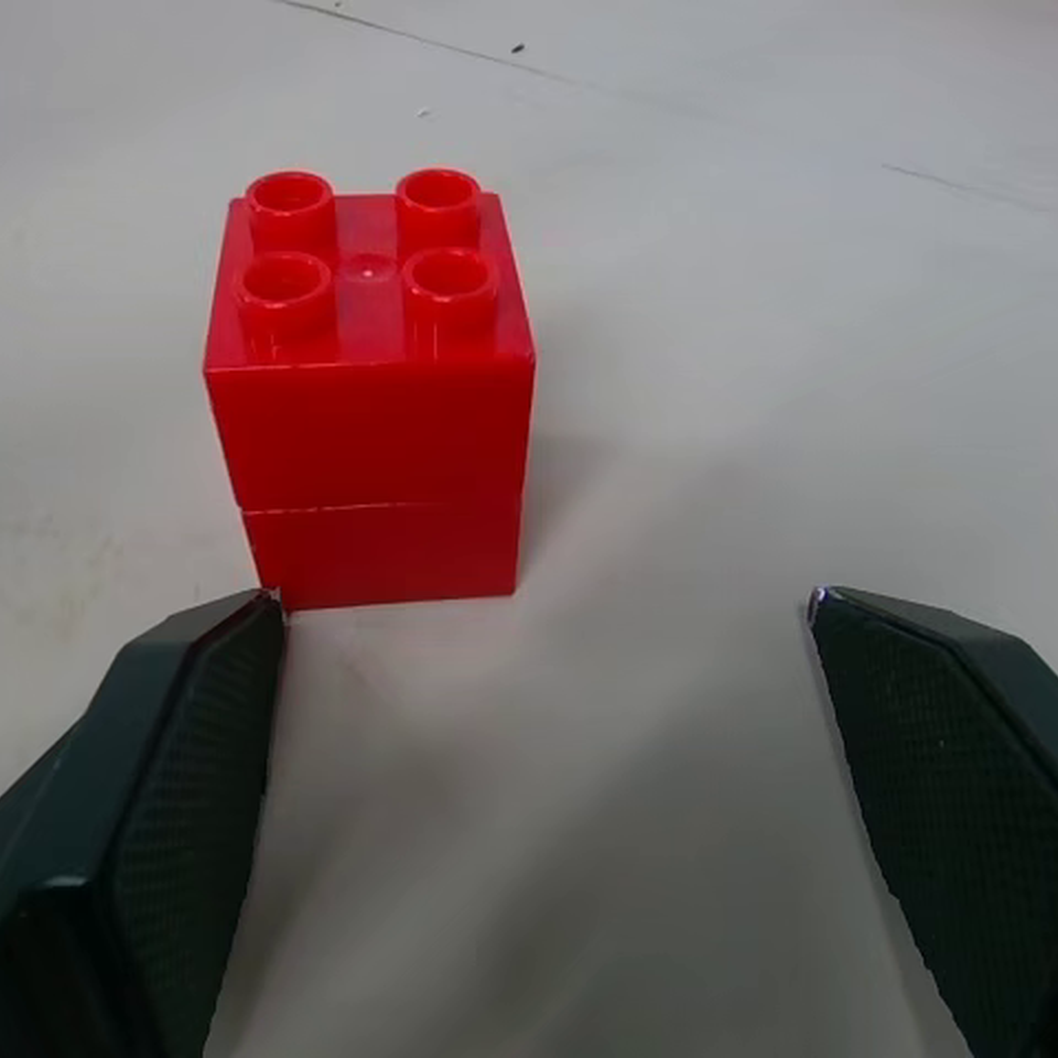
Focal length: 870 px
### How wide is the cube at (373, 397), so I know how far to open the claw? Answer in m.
0.031 meters.

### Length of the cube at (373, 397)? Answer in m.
0.048 meters.

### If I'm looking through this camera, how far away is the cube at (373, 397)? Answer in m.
0.084 meters.

